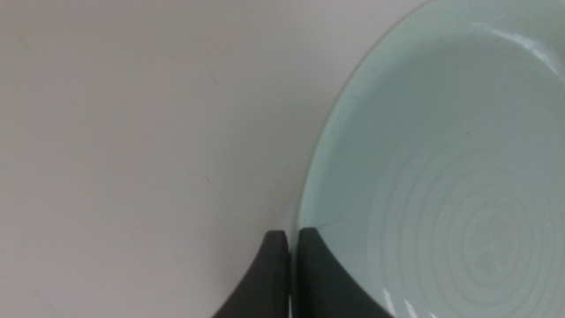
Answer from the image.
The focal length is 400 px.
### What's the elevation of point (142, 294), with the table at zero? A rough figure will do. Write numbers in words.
Zero centimetres.

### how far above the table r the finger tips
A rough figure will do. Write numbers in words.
Fourteen centimetres.

